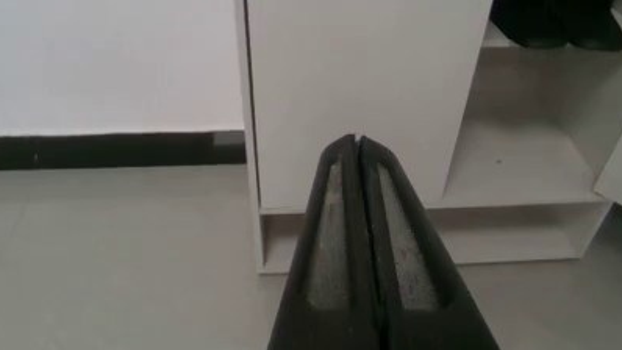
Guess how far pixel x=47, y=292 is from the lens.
33.0in

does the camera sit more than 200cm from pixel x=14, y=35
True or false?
False

